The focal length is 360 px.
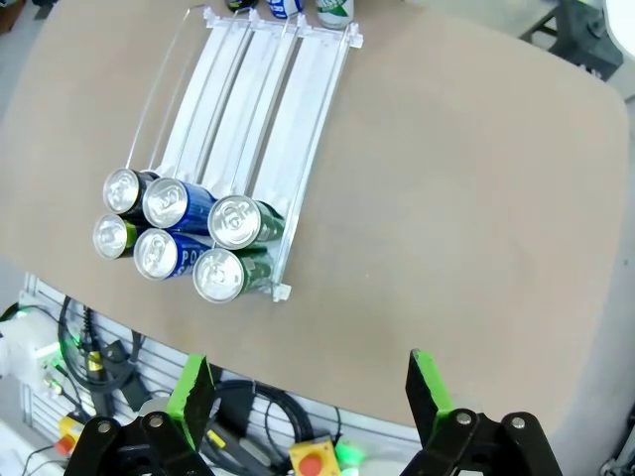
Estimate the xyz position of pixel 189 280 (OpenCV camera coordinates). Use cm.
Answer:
(-18.2, 4.4, 48.2)

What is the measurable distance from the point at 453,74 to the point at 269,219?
0.33 metres

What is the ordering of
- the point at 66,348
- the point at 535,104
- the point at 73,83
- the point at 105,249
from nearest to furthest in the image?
the point at 105,249 < the point at 535,104 < the point at 73,83 < the point at 66,348

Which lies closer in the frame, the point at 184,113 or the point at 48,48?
the point at 184,113

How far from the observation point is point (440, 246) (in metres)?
0.45

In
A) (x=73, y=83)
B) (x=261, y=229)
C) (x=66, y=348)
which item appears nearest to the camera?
(x=261, y=229)

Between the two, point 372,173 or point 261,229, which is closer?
point 261,229

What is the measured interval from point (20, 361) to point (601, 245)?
1.07 meters

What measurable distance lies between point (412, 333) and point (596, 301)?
29.6cm

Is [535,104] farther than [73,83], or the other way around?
[73,83]

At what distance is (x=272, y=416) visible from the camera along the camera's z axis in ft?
2.04

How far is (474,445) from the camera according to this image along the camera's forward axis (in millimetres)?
82

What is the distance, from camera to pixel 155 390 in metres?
0.65

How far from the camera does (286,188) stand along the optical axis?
1.510 feet

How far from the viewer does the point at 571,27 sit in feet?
2.82

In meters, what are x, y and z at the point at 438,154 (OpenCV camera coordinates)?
(0.156, -0.123, 0.445)

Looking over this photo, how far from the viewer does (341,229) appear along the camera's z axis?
0.46m

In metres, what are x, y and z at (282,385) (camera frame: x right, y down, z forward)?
(-0.050, 0.187, 0.469)

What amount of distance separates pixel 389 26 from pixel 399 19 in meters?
0.02

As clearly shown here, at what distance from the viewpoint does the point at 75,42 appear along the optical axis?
0.51m

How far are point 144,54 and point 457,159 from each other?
0.52 meters

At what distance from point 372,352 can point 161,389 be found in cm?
45.8

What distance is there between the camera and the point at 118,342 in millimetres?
650
